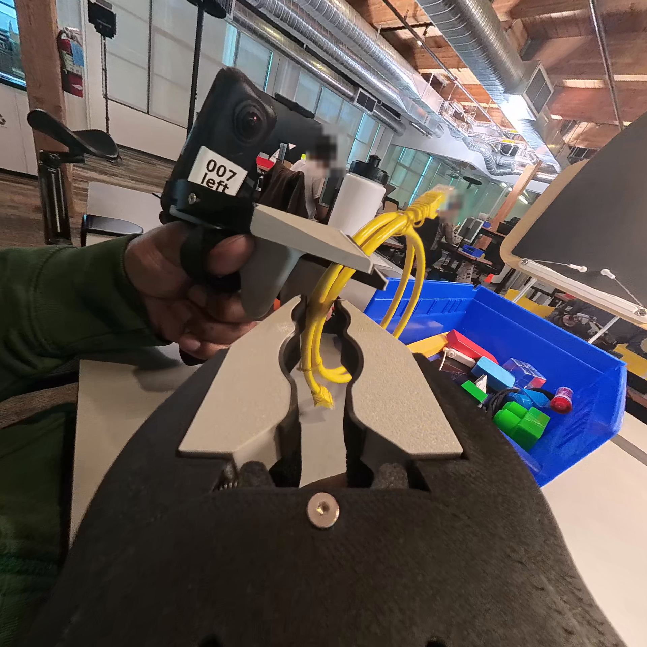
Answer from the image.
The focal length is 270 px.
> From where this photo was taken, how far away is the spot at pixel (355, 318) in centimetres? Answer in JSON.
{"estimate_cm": 11.4}
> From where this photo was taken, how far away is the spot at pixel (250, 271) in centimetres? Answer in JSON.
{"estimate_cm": 15.2}
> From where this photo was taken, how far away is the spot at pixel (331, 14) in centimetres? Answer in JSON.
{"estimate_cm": 375.0}
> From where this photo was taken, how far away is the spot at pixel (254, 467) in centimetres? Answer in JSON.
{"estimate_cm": 6.0}
